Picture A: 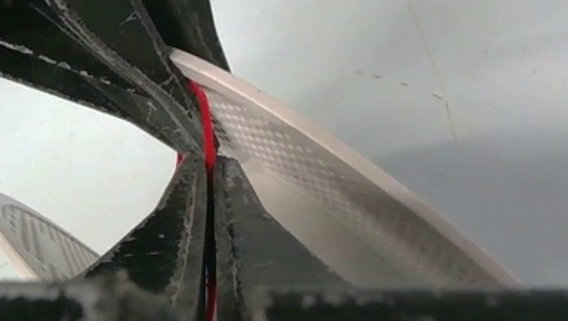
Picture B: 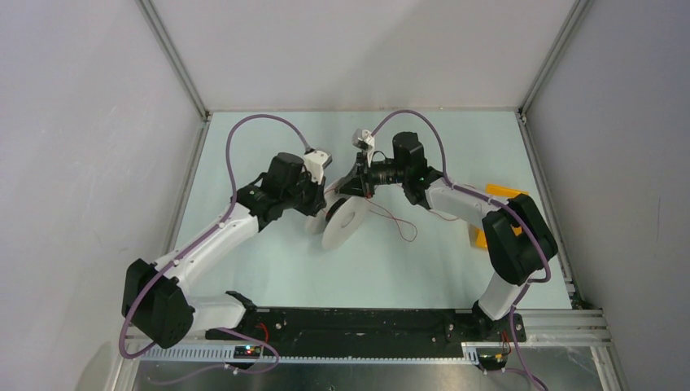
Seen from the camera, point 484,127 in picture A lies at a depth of 34.7 centimetres.
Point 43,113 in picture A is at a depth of 41.8 centimetres.
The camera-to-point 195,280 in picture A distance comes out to 8.0 centimetres.
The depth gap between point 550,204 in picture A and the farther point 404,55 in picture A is 5.1 centimetres.
